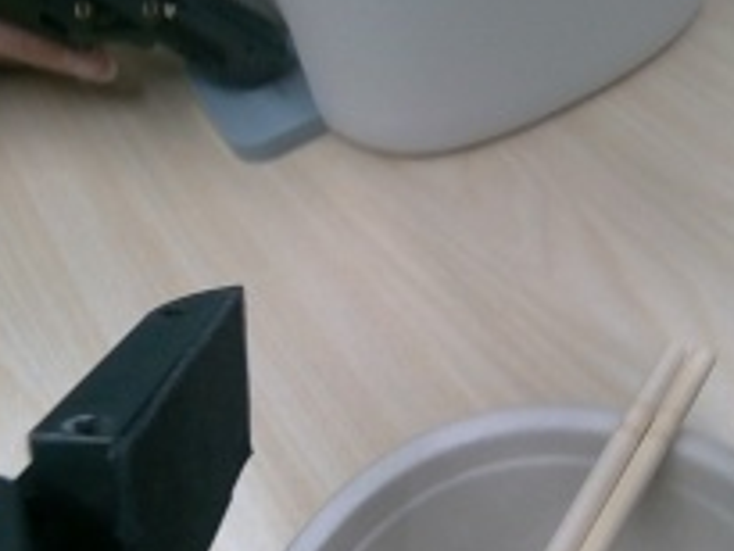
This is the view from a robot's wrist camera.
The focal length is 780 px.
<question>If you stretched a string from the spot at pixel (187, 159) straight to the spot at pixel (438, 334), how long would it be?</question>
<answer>About 5.0 inches apart.</answer>
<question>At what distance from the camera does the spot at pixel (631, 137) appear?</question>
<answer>I'd estimate 10.8 inches.</answer>
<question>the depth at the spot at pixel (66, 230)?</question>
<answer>I'd say 11.4 inches.</answer>
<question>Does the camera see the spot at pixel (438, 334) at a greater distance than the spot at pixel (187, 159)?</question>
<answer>No</answer>
